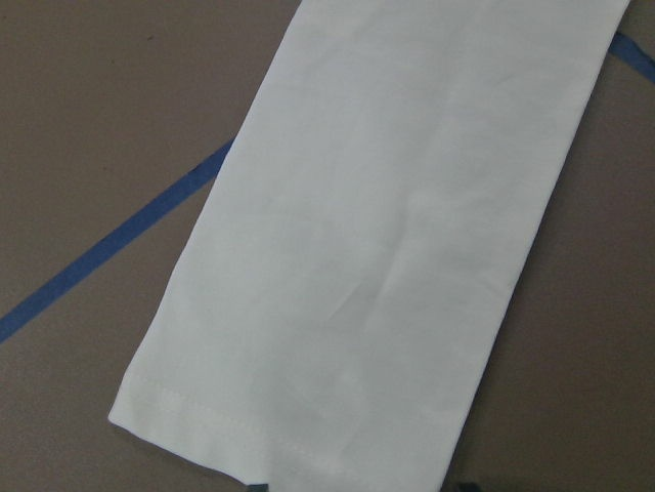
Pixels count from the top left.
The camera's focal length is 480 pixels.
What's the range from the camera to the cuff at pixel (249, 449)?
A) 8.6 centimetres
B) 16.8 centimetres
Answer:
B)
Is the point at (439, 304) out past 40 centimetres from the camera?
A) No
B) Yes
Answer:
A)
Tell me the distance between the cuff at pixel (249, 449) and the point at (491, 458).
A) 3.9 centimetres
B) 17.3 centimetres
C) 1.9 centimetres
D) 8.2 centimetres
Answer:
D)
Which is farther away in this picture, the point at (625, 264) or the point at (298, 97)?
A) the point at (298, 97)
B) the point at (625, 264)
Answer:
A)
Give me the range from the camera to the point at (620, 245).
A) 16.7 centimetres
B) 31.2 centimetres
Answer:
A)
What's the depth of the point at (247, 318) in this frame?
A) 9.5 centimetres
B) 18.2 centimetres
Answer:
B)
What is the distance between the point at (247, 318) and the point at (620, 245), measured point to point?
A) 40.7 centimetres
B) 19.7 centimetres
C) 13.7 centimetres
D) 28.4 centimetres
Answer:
C)
